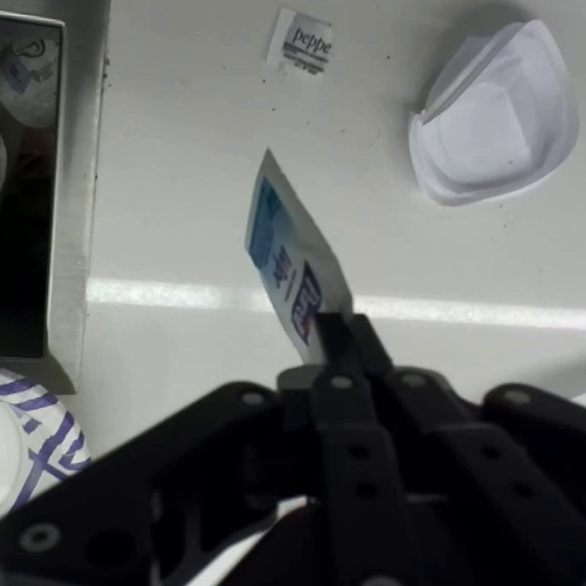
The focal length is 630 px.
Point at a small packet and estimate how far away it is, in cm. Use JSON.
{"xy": [301, 44], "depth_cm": 29.1}
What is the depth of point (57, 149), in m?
0.281
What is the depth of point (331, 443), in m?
0.099
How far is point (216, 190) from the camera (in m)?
0.301
